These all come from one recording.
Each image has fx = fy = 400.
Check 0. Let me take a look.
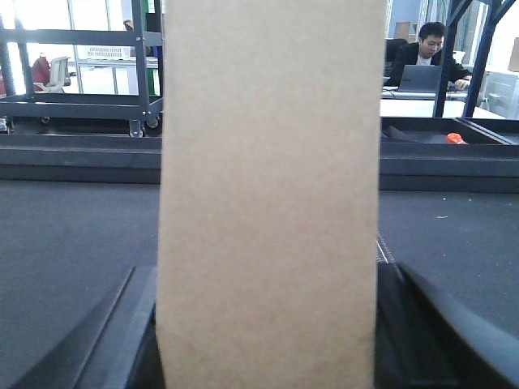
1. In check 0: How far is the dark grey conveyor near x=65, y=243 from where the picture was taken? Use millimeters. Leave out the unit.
706
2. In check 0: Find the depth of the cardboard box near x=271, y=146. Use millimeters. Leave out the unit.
91
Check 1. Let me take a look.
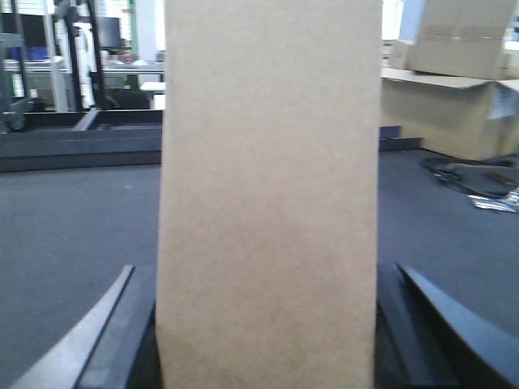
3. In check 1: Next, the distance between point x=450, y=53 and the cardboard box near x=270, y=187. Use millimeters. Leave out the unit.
1317
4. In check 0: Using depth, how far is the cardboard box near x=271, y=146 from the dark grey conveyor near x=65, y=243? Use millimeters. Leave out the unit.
713
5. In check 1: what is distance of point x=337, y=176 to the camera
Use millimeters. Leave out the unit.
87
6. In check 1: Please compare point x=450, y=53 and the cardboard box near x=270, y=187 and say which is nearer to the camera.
cardboard box near x=270, y=187
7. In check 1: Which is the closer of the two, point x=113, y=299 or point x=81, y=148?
point x=113, y=299
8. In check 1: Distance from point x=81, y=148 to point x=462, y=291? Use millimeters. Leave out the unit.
897
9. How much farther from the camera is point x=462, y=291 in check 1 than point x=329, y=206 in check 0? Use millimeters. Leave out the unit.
503
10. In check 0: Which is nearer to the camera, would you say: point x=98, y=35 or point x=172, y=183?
point x=172, y=183
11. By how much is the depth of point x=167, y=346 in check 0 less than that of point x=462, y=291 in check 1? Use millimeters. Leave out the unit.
502
